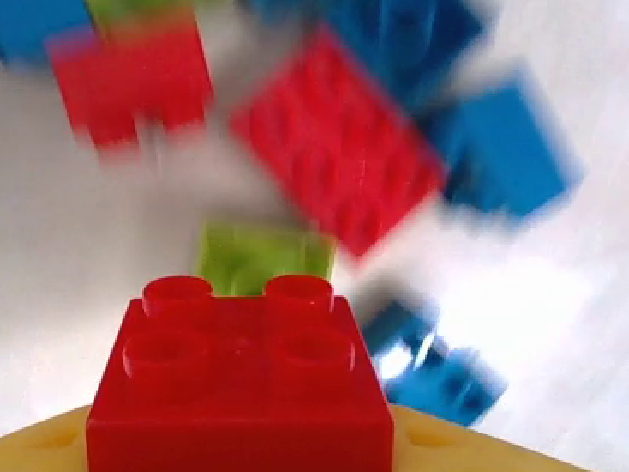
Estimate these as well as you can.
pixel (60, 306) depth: 16.8 cm
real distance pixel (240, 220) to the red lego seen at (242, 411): 11.1 cm
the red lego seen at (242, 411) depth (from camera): 6.7 cm
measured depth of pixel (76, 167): 16.4 cm
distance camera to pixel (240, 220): 17.5 cm
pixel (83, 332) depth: 17.0 cm
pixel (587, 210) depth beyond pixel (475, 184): 3.4 cm
